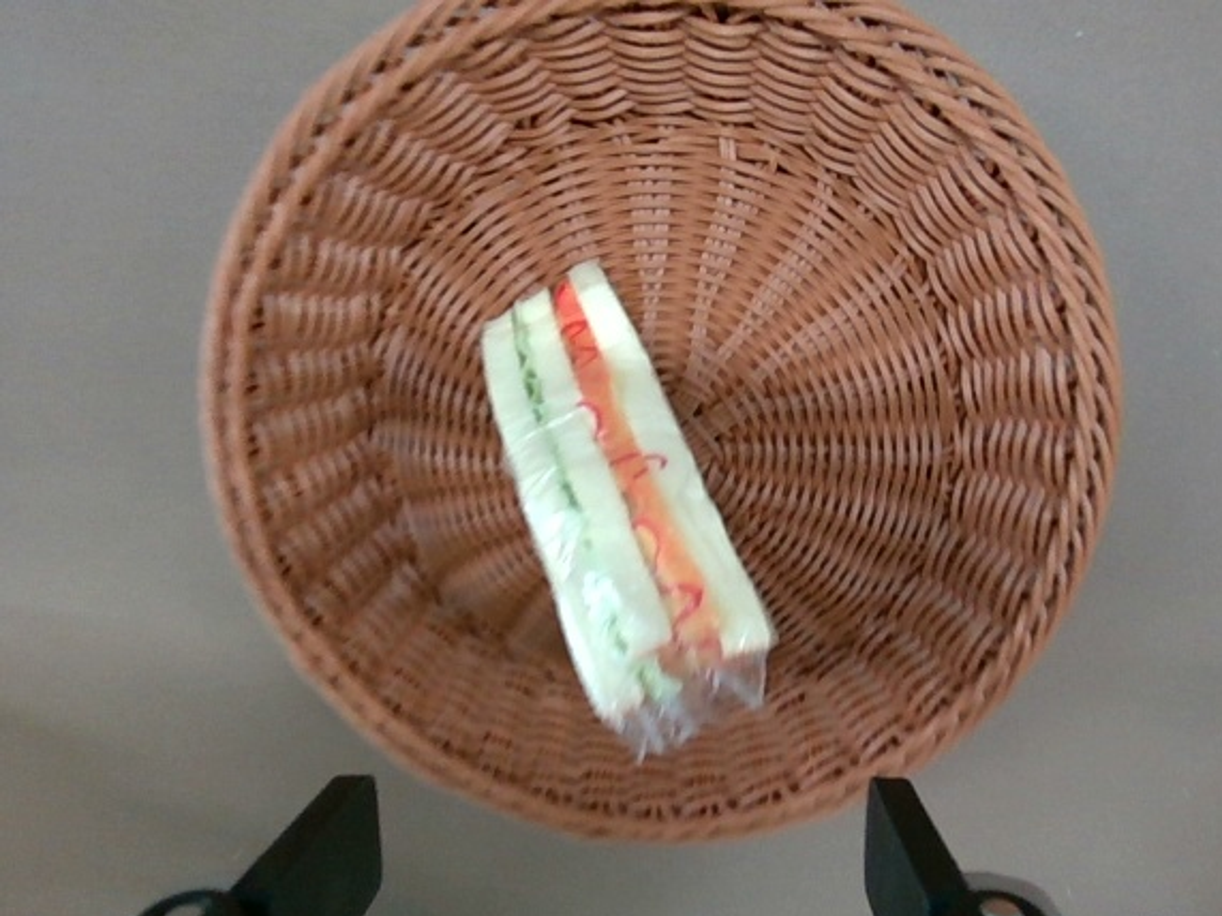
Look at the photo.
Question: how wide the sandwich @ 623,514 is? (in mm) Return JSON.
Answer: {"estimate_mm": 49}

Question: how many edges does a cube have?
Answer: A cube has 12 edges.

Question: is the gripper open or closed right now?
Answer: The gripper is open, with its two dark fingers well apart.

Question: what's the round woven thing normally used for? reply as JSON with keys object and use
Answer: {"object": "basket", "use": "holding or carrying items"}

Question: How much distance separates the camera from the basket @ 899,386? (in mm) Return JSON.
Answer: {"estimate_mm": 298}

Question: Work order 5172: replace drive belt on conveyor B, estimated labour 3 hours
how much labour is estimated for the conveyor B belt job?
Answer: The estimated labour is 3 hours.

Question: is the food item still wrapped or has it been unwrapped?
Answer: It is still wrapped in clear plastic.

